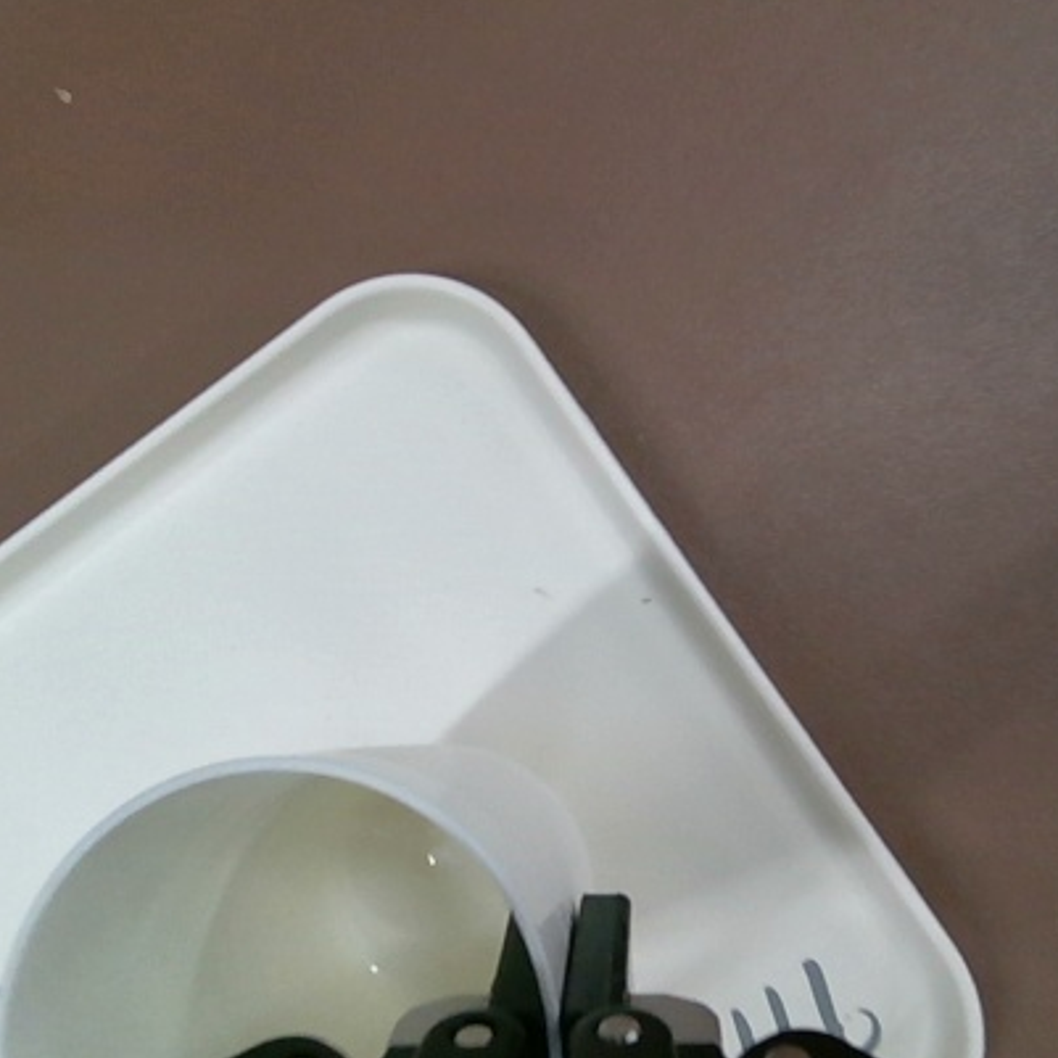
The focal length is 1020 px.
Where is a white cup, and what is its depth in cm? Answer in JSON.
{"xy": [257, 901], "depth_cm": 20.0}
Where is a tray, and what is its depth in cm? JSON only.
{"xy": [381, 544], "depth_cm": 23.1}
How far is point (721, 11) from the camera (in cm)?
23.0
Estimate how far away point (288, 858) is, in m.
0.210
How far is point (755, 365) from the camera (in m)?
0.227
